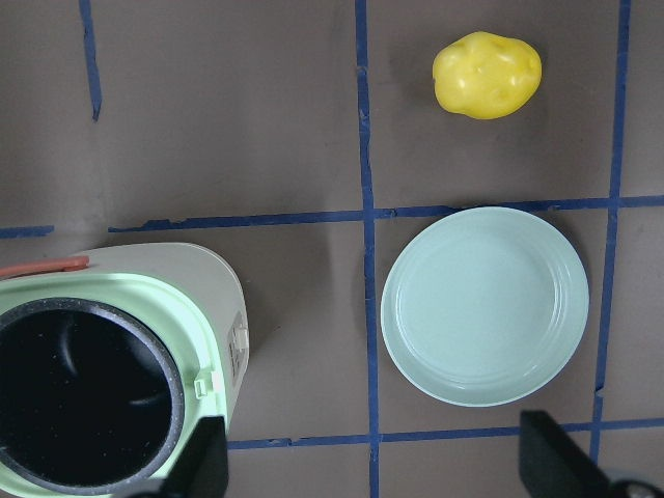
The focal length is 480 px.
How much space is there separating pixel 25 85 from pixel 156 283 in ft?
0.891

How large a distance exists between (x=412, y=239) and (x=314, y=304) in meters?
0.116

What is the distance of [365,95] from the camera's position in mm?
437

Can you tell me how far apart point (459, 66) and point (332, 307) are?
9.78 inches

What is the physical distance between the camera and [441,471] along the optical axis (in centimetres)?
51.8

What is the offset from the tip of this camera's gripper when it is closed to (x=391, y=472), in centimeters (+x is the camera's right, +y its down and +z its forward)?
(4.7, 18.5, 35.7)

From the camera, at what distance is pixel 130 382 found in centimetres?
42.5

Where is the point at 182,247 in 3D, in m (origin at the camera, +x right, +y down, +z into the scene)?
(-0.136, 0.001, 0.418)

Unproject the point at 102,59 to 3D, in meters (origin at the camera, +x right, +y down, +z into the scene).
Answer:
(-0.211, -0.167, 0.427)

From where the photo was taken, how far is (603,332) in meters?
0.489

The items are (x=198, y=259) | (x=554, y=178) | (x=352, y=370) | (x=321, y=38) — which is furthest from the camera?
(x=352, y=370)

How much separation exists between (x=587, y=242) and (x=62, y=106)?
512mm

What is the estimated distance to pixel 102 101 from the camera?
0.435m

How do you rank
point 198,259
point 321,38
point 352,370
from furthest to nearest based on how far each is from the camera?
point 352,370 → point 321,38 → point 198,259

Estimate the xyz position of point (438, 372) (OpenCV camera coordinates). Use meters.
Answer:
(0.100, 0.128, 0.481)

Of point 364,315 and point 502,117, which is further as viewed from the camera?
point 364,315

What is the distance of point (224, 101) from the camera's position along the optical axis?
436 millimetres

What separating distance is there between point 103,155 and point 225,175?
114 mm

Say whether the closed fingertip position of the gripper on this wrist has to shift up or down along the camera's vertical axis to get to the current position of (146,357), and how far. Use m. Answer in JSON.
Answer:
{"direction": "down", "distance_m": 0.040}

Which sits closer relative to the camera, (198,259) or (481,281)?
(198,259)

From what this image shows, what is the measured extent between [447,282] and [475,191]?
3.61 inches

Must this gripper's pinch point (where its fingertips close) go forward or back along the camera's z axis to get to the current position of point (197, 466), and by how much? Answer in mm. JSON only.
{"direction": "back", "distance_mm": 43}

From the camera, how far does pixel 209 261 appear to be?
410mm

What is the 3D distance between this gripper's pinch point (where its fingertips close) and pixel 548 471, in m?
0.055

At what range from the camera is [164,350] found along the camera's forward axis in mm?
291

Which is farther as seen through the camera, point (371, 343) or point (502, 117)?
point (371, 343)

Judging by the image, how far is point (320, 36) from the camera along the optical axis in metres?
0.427
